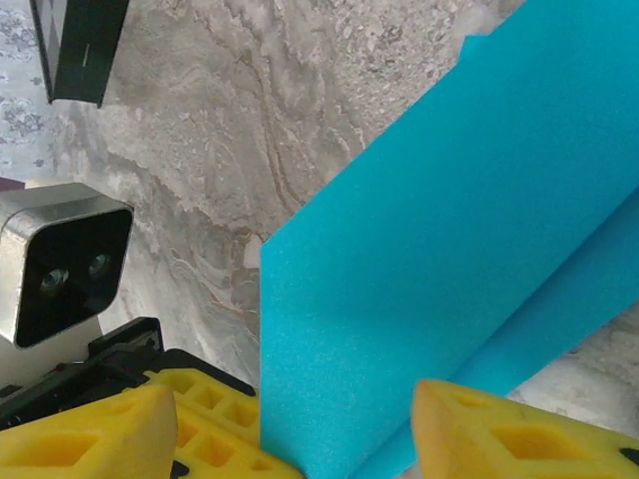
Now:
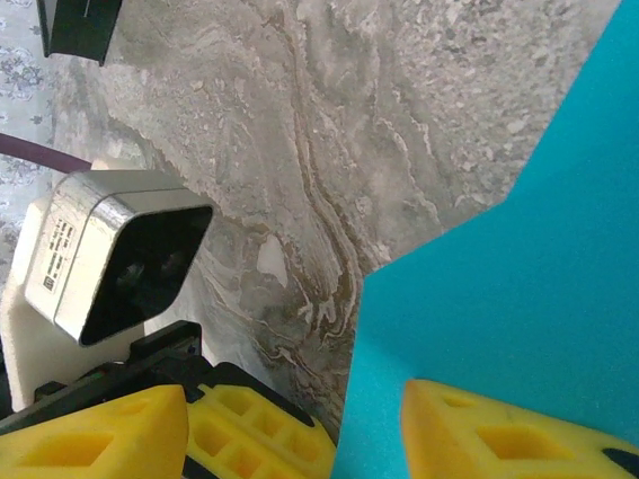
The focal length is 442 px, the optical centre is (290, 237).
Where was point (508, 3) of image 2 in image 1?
[406, 35]
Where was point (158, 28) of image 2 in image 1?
[149, 71]
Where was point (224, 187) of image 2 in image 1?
[213, 200]
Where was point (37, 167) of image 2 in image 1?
hidden
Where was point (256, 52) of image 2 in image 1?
[231, 84]
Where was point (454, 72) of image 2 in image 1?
[376, 87]
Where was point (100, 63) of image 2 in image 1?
[98, 105]
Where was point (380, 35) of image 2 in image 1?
[323, 63]
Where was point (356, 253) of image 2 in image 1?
hidden
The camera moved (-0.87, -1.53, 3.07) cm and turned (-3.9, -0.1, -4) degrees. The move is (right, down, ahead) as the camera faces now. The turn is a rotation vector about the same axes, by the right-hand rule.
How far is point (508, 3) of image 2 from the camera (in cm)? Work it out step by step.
Same point in image 1: (406, 35)
Lens distortion: small
Corrected for the turn = (406, 35) rotated by (3.9, 0.1, 4) degrees = (426, 6)
Shift in x = 426 - 508 = -82 px
Pixels from centre = 426 - 290 = 136 px
Depth = (focal length * move right - pixels from centre * move ahead) / shift = (442 * (-0.87) - 136 * 3.07) / (-82) = (-384.54 - 417.52) / (-82) = -802.06 / (-82) = 9.8 cm
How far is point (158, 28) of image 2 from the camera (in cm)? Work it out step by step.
Same point in image 1: (149, 71)
Lens distortion: small
Corrected for the turn = (149, 71) rotated by (3.9, 0.1, 4) degrees = (159, 26)
Shift in y = 26 - 28 = -2 px, too small to triangulate
Depth ≈ 26.1 cm
